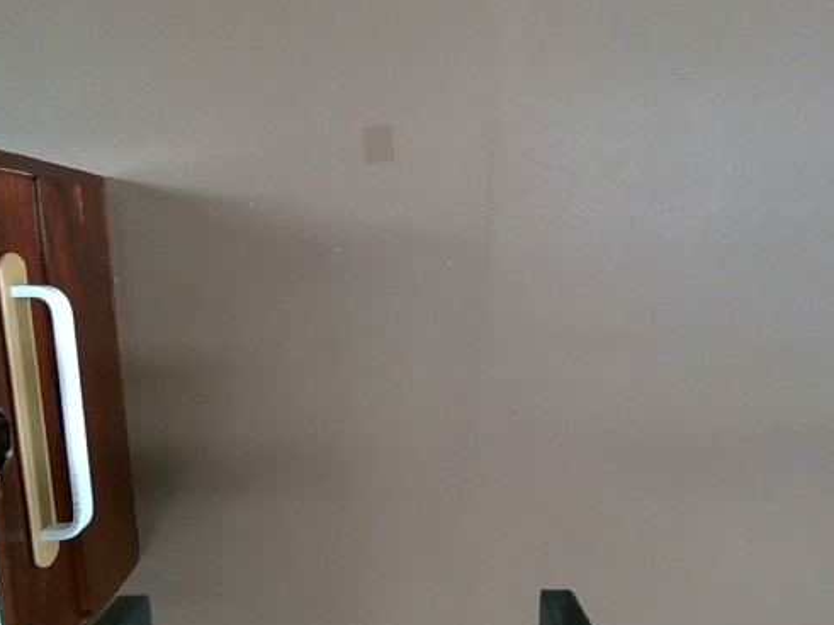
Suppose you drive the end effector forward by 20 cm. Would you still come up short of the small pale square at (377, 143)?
yes
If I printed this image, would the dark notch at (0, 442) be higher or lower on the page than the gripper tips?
In the image, the dark notch at (0, 442) appears higher than the gripper tips.
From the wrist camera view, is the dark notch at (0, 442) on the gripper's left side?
yes
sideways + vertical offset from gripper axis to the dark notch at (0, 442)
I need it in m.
The gripper should go 0.224 m to the left and 0.036 m down.
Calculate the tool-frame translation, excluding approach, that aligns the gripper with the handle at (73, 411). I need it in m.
Aligning the claw with the handle at (73, 411) in the end effector's frame takes 0.192 m to the left and 0.024 m down.
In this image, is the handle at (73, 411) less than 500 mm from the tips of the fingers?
yes
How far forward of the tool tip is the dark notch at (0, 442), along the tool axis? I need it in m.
Estimated 0.234 m.
